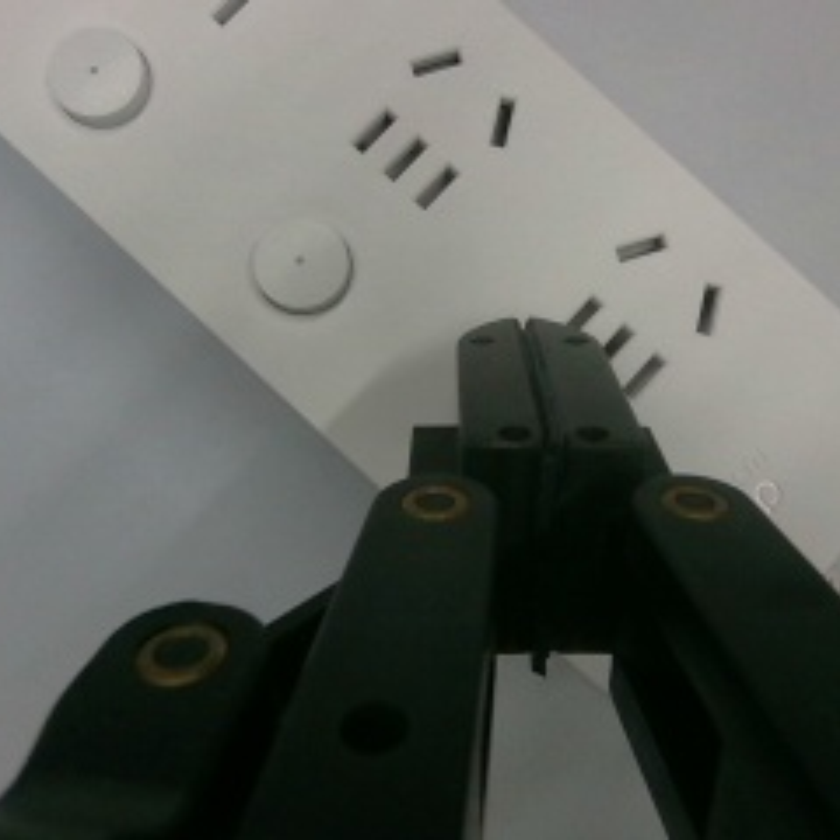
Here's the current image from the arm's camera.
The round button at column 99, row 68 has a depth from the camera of 11.2 centimeters.
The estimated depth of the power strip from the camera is 11.5 centimeters.
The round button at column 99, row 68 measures 1.6 centimeters across.
